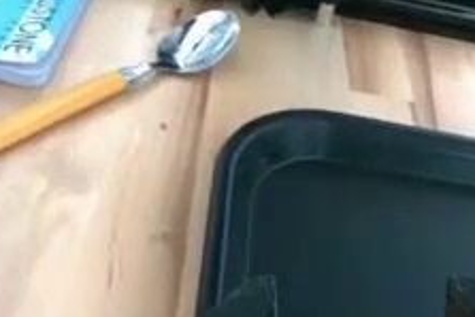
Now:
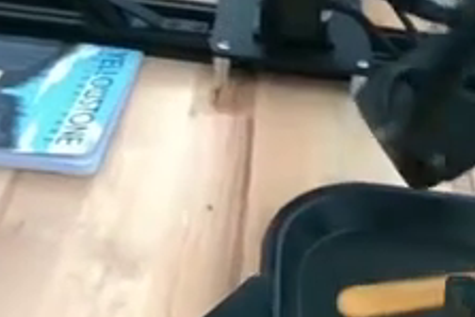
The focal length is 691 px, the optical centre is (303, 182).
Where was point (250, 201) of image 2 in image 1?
[206, 120]
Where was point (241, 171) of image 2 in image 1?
[199, 92]
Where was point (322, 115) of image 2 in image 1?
[287, 43]
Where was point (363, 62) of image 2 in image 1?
out of view
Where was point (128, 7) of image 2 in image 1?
out of view
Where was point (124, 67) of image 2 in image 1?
out of view
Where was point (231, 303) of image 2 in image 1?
on the gripper
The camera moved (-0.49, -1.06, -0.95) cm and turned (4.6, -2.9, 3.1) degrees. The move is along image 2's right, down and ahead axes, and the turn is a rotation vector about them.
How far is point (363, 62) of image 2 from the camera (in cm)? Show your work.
Match in image 1: out of view, so can't triangulate
Depth ≈ 53.4 cm
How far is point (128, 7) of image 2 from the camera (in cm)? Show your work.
Match in image 1: out of view, so can't triangulate
Depth ≈ 52.5 cm
